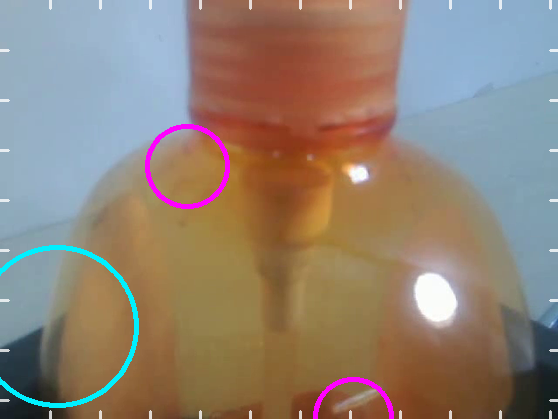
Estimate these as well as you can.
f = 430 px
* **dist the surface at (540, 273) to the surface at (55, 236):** 51 centimeters
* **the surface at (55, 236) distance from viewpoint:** 53 centimeters
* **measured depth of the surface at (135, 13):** 40 centimeters
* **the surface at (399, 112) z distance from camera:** 51 centimeters
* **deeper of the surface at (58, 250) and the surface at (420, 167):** the surface at (58, 250)
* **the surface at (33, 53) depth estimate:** 42 centimeters
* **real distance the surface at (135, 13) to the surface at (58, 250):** 28 centimeters
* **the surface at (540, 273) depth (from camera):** 29 centimeters
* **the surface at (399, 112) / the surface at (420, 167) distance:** 10 centimeters
